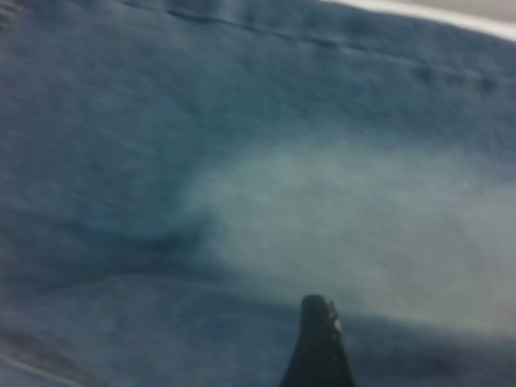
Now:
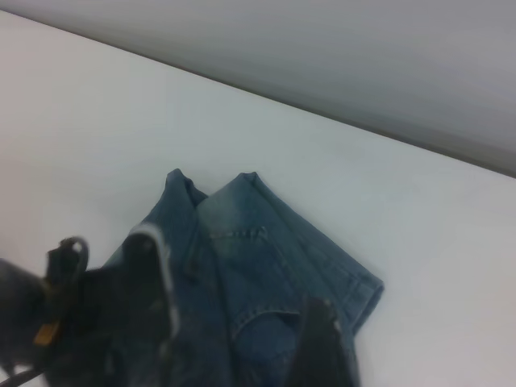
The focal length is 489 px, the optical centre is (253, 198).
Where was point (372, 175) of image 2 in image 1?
out of view
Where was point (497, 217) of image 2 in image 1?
out of view
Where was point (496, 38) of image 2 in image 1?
out of view
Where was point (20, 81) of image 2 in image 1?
out of view
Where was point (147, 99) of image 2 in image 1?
out of view
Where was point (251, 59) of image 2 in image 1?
out of view
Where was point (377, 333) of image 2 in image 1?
out of view
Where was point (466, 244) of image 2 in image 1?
out of view
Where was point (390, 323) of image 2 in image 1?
out of view
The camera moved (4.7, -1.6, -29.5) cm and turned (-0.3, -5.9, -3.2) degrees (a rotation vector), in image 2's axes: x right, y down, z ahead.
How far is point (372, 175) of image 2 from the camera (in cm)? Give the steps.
Same point in image 1: out of view, so can't triangulate
Depth by eye ≈ 53.4 cm
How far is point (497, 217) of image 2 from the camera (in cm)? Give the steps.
Same point in image 1: out of view, so can't triangulate
Depth by eye ≈ 49.2 cm
